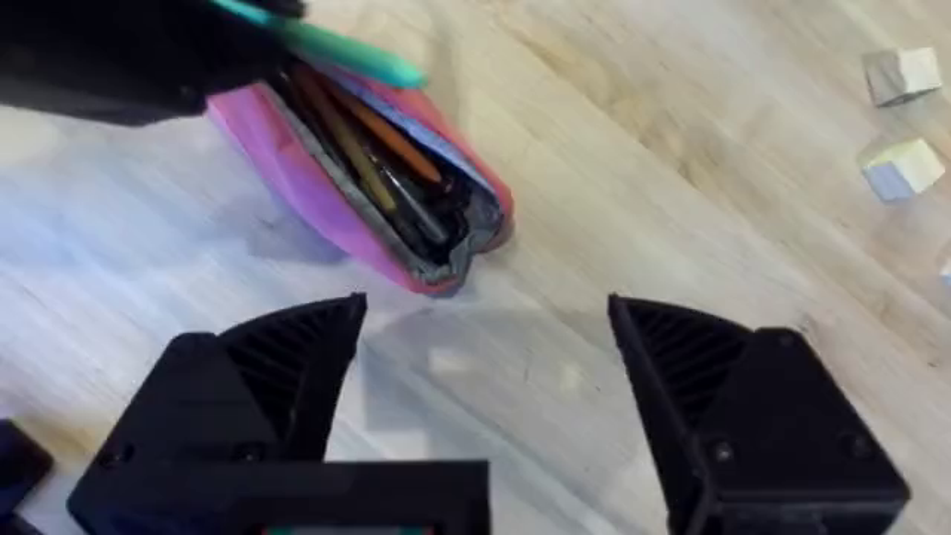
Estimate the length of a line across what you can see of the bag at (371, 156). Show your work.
True size ≈ 9.5 cm
Endpoints: (306, 220), (429, 101)
Size in pixels = √((429 − 306)² + (220 − 101)²) = 171 px
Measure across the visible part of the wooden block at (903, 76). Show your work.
True size ≈ 3.5 cm
Endpoints: (899, 51), (908, 99)
Size in pixels = √((908 − 899)² + (99 − 51)²) = 49 px
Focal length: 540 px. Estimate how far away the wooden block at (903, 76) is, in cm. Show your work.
Distance from the camera = focal length × true size ÷ size in pixels = 540 × 3.5 ÷ 49 = 38.6 cm
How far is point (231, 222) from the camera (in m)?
0.368
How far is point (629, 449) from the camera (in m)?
0.384
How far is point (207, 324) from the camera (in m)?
0.364
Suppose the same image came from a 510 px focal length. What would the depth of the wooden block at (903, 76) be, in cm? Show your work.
Distance from the camera = focal length × true size ÷ size in pixels = 510 × 3.5 ÷ 49 = 36.4 cm
